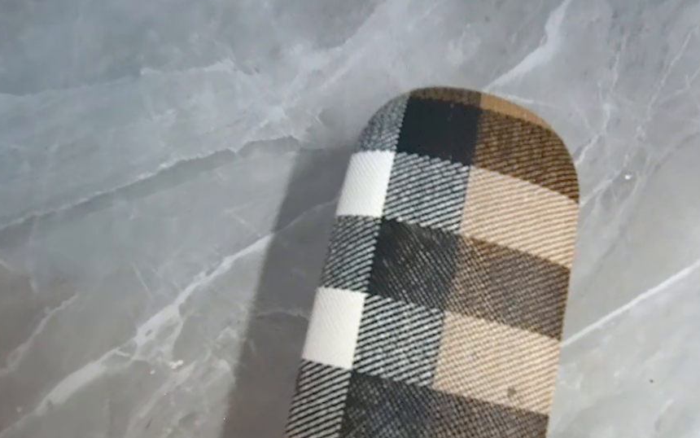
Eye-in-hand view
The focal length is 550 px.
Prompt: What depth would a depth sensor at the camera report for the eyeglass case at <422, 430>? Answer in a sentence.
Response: The image puts the eyeglass case at <422, 430> at a depth of 0.113 m.

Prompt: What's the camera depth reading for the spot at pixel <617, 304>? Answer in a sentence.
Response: The image puts the spot at pixel <617, 304> at a depth of 0.144 m.

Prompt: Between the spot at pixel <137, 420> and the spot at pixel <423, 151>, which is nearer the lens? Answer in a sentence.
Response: Of the spot at pixel <423, 151> and the spot at pixel <137, 420>, the shallower in depth is the spot at pixel <423, 151>.

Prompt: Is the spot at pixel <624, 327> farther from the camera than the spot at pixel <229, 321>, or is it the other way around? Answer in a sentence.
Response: Between the spot at pixel <229, 321> and the spot at pixel <624, 327>, the one that lies farther from the camera is the spot at pixel <229, 321>.

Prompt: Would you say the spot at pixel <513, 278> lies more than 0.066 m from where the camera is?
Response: yes

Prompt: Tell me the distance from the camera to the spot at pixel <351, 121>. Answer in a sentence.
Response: The spot at pixel <351, 121> has a depth from the camera of 0.179 m.

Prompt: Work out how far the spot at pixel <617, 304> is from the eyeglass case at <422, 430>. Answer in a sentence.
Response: The distance from the spot at pixel <617, 304> to the eyeglass case at <422, 430> is 0.071 m.

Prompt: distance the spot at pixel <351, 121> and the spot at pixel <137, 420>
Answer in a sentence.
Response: Taking depth into account, the spot at pixel <351, 121> and the spot at pixel <137, 420> are 0.106 m apart.

